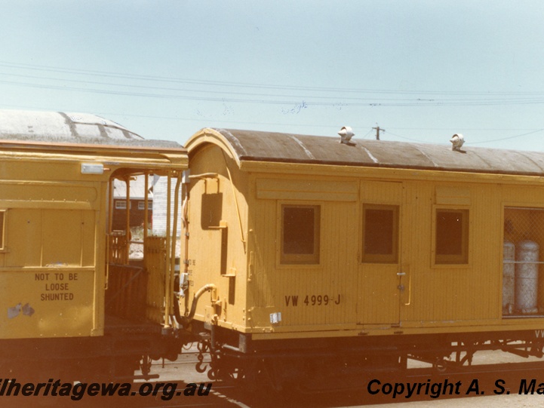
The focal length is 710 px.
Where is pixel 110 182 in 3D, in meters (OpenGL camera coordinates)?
(-2.14, 0.28, -9.40)

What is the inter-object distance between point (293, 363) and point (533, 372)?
199 inches

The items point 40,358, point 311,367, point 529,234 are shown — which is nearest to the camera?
point 40,358

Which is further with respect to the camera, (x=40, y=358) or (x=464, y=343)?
(x=464, y=343)

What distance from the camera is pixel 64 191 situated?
815 cm

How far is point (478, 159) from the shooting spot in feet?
35.8

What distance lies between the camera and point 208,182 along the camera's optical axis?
1044 cm

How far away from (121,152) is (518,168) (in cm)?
610

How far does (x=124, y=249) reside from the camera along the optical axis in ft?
33.0

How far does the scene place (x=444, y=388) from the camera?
1087 cm

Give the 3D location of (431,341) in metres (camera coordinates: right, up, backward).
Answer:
(2.33, -2.00, -10.36)

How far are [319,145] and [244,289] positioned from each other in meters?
2.35

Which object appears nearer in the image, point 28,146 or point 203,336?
point 28,146

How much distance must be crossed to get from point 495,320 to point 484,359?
3.90 meters

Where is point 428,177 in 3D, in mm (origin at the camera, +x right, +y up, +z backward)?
(2228, 375, -10119)

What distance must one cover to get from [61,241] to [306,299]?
322cm

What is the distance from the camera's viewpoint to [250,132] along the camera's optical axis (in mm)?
9849

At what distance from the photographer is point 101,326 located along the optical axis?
821 cm

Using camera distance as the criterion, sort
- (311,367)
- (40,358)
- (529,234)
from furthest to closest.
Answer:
(529,234) → (311,367) → (40,358)

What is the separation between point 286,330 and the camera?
361 inches

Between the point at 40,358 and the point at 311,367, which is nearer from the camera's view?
the point at 40,358

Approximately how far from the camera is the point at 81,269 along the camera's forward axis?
8117 mm

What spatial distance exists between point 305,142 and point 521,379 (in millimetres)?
5483
